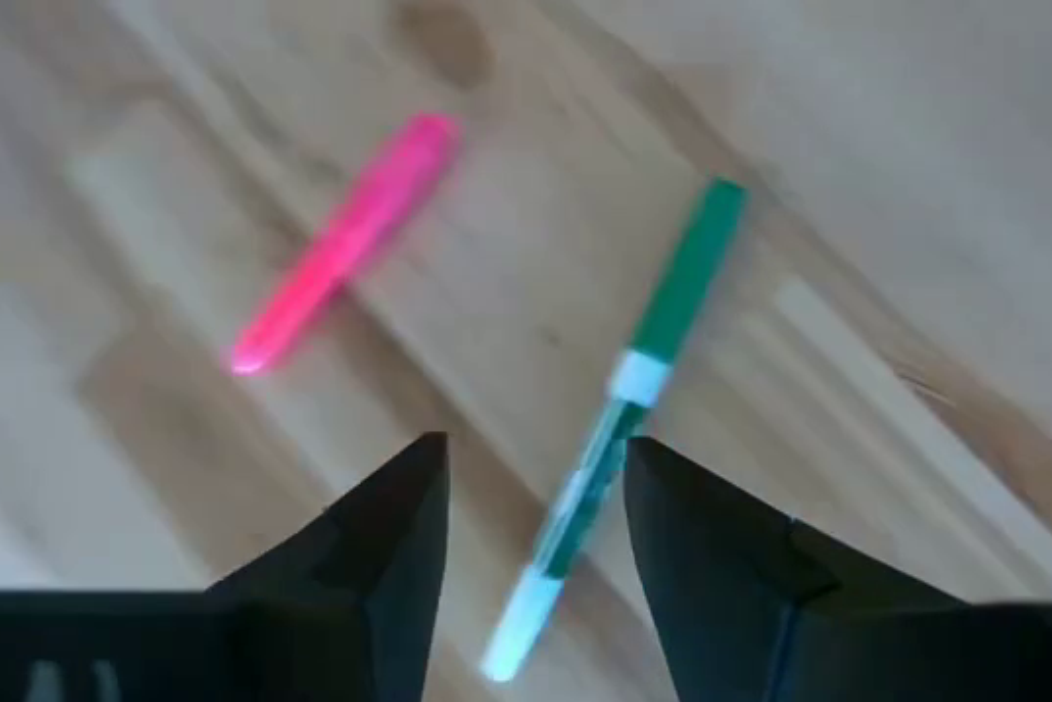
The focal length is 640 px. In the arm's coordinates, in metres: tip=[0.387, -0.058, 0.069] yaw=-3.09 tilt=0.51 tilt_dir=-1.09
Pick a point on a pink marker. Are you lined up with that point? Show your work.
Pink marker: pixel (345, 240)
Going straight down, the gripper lands at: (579, 457)
Error right in the image ≈ -0.061 m
Error up in the image ≈ 0.058 m
Image right, in the arm's axes = (cos(yaw), sin(yaw)) = (cos(-3.09), sin(-3.09)) = (-0.999, -0.052)
Image up, in the arm's axes = (-sin(yaw), cos(yaw)) = (0.052, -0.999)
Move = error right × image right + error up × image up = -0.061 × (-0.999, -0.052) + 0.058 × (0.052, -0.999) = (0.064, -0.055) m
Target = tip + move = (0.387, -0.058) + (0.064, -0.055) = (0.451, -0.113) m
Distance to move = √(0.064² + (-0.055)²) = 0.084 m
Lined up (within 0.02 m)? 0.084 ≥ 0.02, so no
